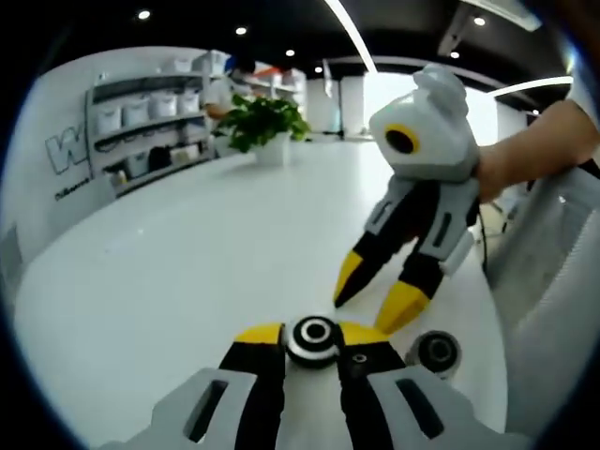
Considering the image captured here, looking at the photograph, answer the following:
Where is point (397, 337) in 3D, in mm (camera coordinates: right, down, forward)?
(71, 84, 129)

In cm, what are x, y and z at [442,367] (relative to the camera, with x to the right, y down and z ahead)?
(8.8, 8.8, 8.3)

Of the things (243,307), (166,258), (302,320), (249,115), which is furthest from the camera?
(249,115)

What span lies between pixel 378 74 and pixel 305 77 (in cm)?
185.9

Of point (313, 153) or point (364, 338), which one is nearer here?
point (364, 338)

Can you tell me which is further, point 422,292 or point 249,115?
point 249,115

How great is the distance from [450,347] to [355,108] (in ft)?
17.391

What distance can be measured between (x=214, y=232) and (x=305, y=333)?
0.753 ft

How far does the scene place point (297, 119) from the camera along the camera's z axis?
656 millimetres

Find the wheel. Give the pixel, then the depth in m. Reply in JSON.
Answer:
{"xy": [314, 340], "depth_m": 0.114}

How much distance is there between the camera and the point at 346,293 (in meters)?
0.159

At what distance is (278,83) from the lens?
2886 millimetres

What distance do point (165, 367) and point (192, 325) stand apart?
5.0 cm

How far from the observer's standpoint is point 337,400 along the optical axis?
0.091 metres

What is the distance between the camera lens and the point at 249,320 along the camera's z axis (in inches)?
5.98

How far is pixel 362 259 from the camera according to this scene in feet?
0.508

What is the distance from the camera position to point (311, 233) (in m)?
0.275

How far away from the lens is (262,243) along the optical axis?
0.850 feet
